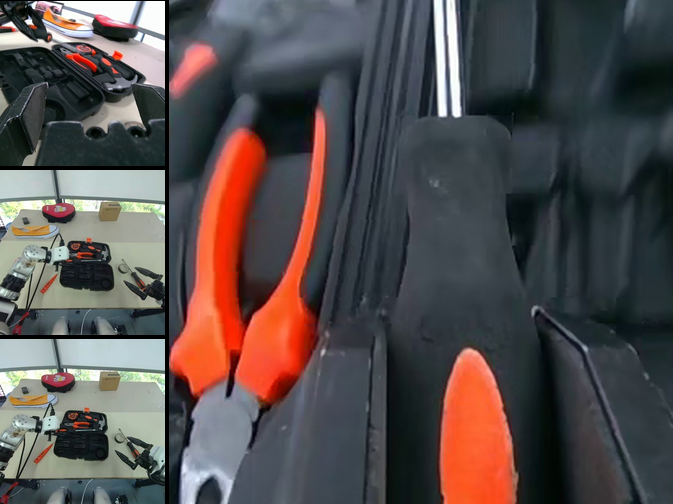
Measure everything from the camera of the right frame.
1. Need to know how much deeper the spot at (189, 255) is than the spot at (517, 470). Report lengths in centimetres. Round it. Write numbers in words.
eleven centimetres
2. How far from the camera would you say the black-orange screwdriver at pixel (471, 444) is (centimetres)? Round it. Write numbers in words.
seven centimetres
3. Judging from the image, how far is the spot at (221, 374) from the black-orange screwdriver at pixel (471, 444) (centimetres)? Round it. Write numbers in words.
eleven centimetres
